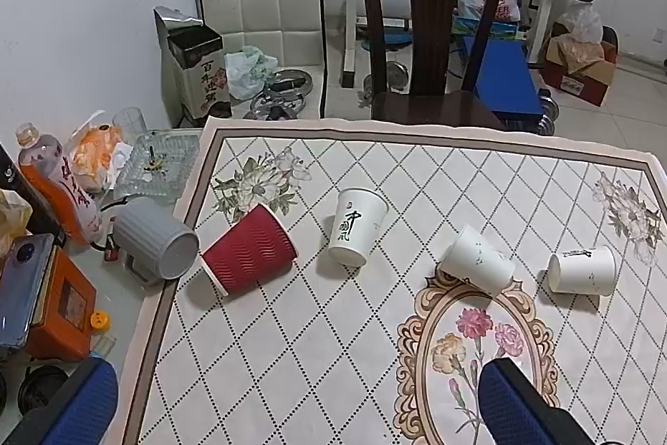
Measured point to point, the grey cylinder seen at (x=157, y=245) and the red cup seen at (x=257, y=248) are 133 mm apart.
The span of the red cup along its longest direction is 110 mm.
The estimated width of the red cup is 78 mm.
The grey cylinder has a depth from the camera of 560 mm.
